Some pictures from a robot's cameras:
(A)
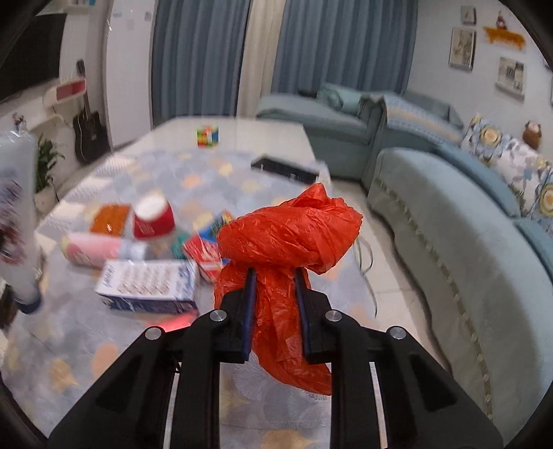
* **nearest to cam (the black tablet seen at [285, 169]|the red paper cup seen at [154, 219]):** The red paper cup
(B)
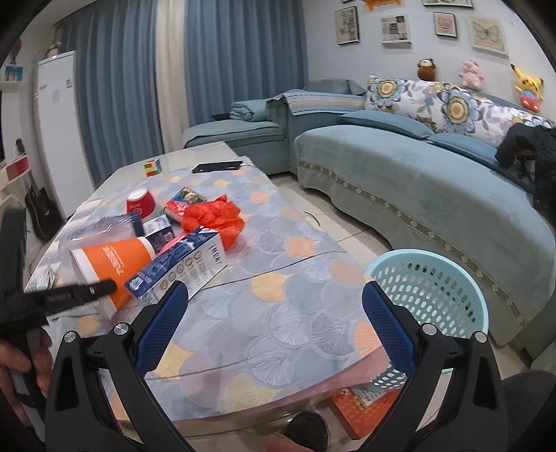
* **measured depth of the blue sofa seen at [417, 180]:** 25.1 inches
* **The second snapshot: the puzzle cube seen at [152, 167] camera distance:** 28.5 inches
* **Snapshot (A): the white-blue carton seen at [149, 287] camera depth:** 7.7 inches
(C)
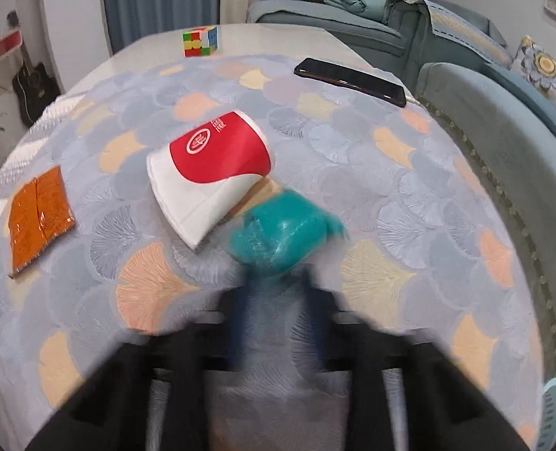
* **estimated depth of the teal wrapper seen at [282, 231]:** 4.6 inches
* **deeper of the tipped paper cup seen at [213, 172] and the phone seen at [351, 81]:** The phone
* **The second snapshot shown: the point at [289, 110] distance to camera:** 48.9 inches
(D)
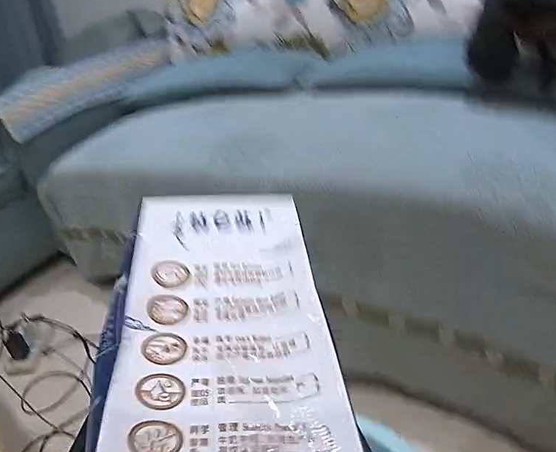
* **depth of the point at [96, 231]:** 45.3 inches
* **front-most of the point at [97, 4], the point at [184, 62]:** The point at [184, 62]
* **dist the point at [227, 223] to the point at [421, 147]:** 22.1 inches
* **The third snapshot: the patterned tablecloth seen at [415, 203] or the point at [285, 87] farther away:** The point at [285, 87]
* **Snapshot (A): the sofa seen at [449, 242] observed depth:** 22.4 inches
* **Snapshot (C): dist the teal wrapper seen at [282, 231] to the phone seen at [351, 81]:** 10.9 inches
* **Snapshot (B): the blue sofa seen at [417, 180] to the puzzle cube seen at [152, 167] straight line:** 39.3 inches
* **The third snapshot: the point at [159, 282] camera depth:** 4.8 inches
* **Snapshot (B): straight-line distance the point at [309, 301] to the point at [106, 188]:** 37.4 inches
